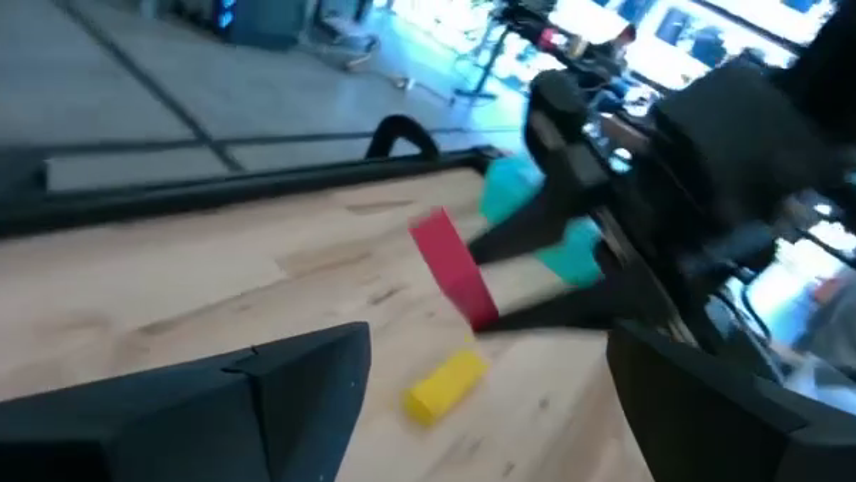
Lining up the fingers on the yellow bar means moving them 1.3 cm to the left and 13.5 cm down.
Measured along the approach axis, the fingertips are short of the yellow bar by 17.6 cm.
